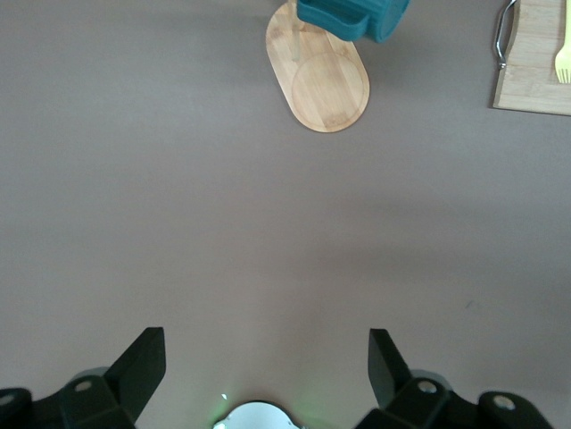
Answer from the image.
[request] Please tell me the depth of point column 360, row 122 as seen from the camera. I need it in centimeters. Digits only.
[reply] 59.2
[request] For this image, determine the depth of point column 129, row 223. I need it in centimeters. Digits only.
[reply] 63.4
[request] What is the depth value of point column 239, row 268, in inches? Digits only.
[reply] 25.5
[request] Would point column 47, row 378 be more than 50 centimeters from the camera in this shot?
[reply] Yep.
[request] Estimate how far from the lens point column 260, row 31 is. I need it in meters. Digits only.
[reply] 0.566
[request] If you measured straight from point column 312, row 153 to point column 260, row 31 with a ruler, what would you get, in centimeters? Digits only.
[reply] 21.6
